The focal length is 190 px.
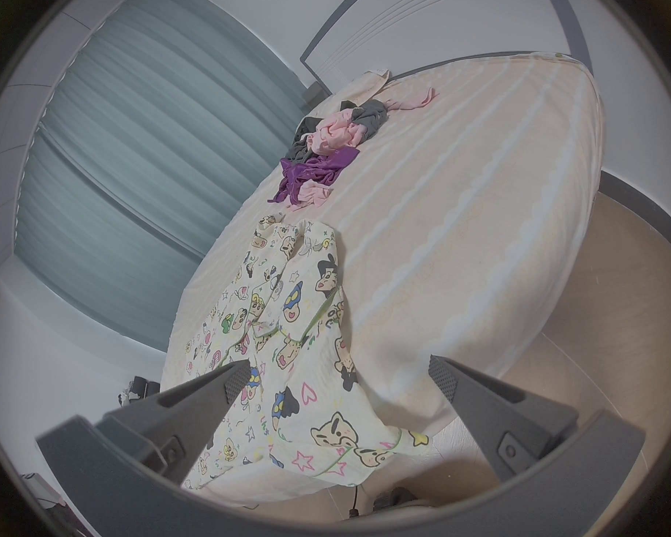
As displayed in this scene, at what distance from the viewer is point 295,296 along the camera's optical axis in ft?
0.809

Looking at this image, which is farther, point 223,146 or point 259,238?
point 223,146

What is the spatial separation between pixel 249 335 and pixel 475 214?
37.6 centimetres

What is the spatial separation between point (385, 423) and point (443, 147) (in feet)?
1.205

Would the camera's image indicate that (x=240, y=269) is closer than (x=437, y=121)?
No

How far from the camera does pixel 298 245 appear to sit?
0.350 meters

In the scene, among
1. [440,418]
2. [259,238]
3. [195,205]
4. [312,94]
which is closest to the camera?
[440,418]

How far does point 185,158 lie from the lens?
3.621ft

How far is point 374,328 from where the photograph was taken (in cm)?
18.1

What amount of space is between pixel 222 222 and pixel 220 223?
21mm

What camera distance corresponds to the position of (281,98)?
48.32 inches

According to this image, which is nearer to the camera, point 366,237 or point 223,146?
point 366,237

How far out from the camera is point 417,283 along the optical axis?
176 millimetres

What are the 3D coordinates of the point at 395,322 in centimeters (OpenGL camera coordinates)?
(5.7, -5.1, -17.1)

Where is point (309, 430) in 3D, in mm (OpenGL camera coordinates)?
(-25, -159, -150)

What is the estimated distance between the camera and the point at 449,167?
0.218 m

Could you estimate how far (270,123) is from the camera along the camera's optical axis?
1284 millimetres

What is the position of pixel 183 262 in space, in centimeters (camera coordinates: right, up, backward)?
(-141.4, 5.8, -147.5)

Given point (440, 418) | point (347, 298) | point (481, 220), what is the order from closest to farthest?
point (440, 418), point (481, 220), point (347, 298)

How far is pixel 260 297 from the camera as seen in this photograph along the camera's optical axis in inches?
13.74

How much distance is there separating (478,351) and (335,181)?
41.5 centimetres

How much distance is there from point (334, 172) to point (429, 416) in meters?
0.474

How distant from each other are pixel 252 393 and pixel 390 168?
0.425m
